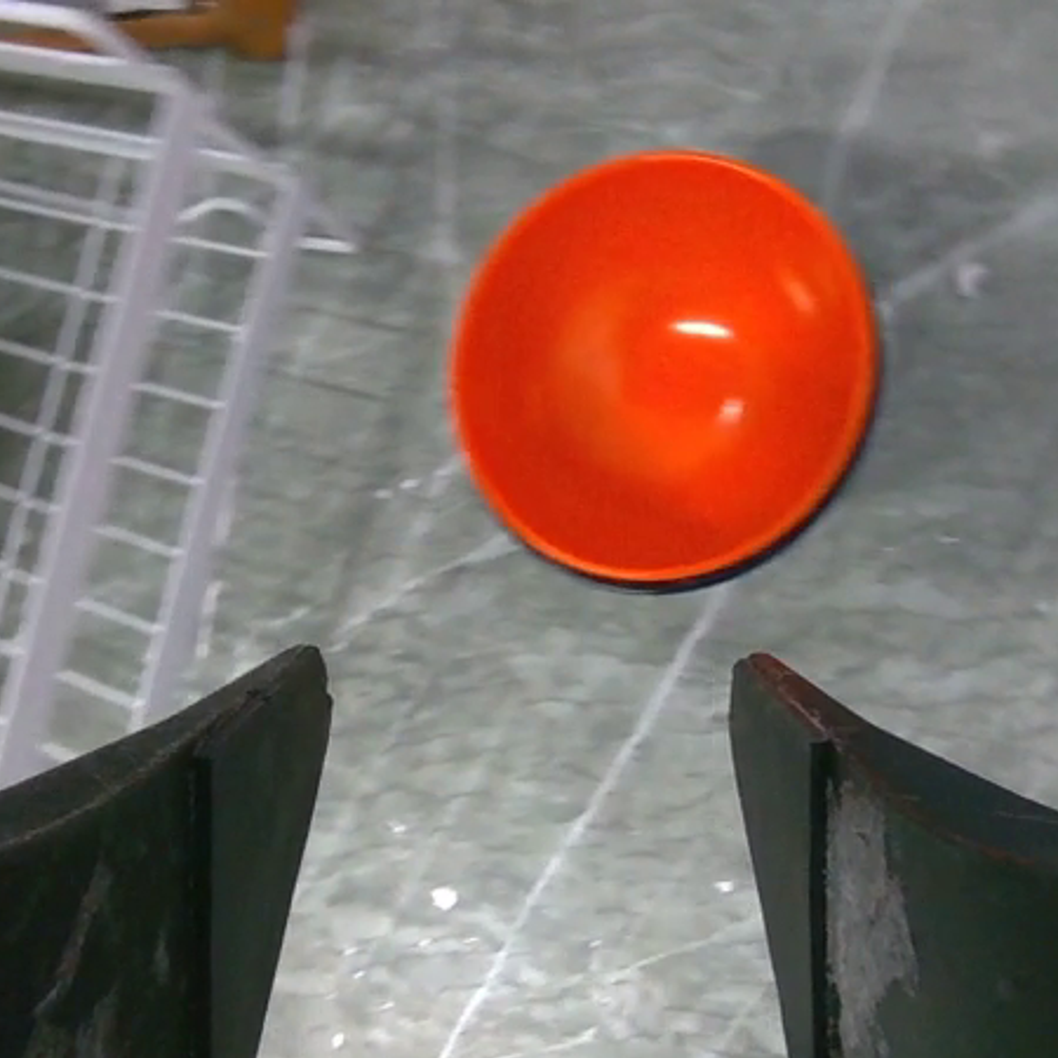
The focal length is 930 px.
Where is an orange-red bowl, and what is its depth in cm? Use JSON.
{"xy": [664, 365], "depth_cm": 27.4}
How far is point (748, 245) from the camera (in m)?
0.248
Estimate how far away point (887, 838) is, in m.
0.084
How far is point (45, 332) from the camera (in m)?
0.398
